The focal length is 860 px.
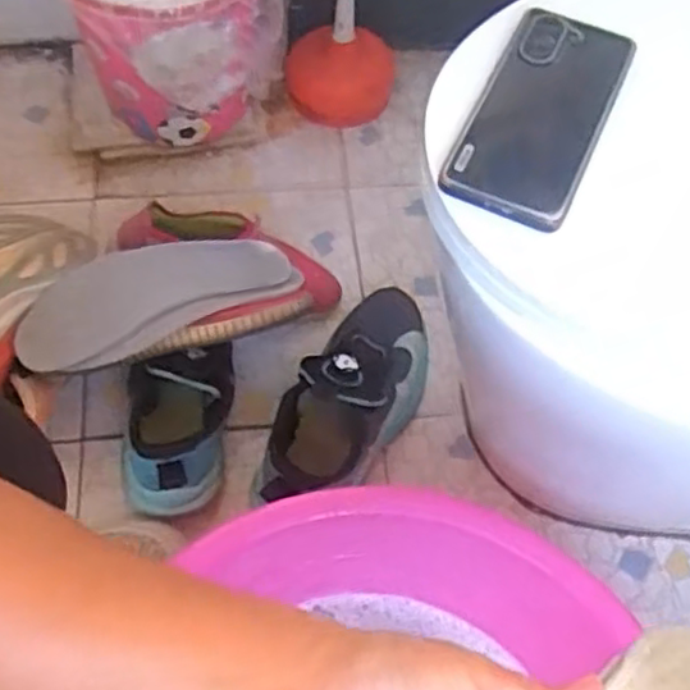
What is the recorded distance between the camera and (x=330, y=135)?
1.050 metres

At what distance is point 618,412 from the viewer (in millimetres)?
558

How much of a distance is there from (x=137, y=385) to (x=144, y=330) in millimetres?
70

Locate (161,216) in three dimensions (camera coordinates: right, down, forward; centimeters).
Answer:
(-18.4, -13.0, 84.5)

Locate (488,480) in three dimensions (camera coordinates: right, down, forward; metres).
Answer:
(0.140, 0.131, 0.868)

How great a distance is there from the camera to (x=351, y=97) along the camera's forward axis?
1023 mm

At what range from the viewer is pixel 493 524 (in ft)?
2.198

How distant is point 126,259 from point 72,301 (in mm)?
64

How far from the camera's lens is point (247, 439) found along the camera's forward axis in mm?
869

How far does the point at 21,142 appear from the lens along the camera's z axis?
3.403 feet

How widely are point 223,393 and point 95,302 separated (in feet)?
0.479

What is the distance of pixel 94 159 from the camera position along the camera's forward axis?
1.021 metres

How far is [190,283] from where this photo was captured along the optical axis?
80.2 centimetres

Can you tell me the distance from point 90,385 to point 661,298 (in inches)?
21.15

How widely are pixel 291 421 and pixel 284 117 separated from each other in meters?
0.440

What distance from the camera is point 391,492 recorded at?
2.224 feet

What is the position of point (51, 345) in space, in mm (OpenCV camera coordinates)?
(-266, -2, 770)

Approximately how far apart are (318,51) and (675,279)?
0.576m
